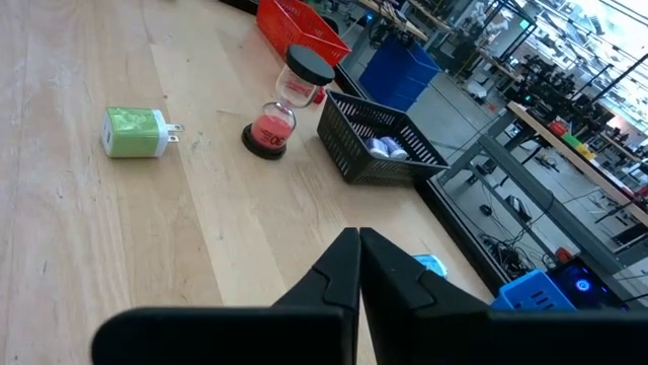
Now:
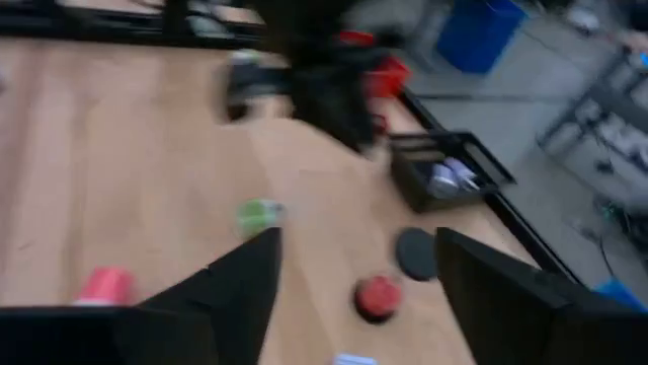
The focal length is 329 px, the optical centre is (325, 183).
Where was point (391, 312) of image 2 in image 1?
hidden
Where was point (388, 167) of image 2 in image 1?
[320, 129]
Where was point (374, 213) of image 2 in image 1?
[299, 172]
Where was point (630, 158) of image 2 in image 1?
[506, 203]
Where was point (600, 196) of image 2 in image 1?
[482, 233]
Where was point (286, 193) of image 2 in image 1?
[189, 124]
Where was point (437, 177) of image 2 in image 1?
[373, 148]
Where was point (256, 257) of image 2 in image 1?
on the gripper
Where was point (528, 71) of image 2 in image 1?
[434, 120]
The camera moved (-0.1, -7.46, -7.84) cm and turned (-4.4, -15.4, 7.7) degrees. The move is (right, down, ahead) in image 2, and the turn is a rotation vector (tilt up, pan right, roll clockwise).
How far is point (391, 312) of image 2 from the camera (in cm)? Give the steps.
In image 1: hidden, so can't triangulate
Depth by eye: about 31.5 cm
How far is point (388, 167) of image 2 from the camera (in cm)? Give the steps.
In image 1: (320, 129)
Lens distortion: small
With the camera's turn undone = (320, 129) rotated by (4.4, 15.4, -7.7) degrees = (401, 96)
Disparity in y = 96 - 167 = -71 px
Pixels from centre = 96 - 183 = -87 px
Depth = (focal length * move down - pixels from centre * move ahead) / disparity = (329 * (-7.46) - (-87) * (-7.84)) / (-71) = (-2454.34 - 682.08) / (-71) = -3136.42 / (-71) = 44.2 cm
